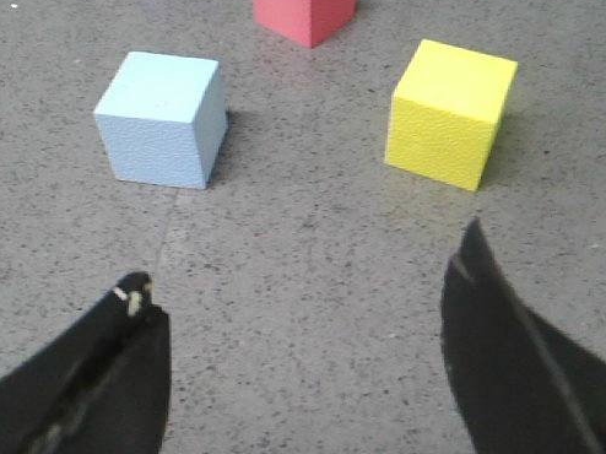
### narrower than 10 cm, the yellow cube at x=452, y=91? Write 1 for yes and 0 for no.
1

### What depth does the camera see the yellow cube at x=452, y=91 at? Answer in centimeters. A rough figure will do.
It's about 35 cm away.

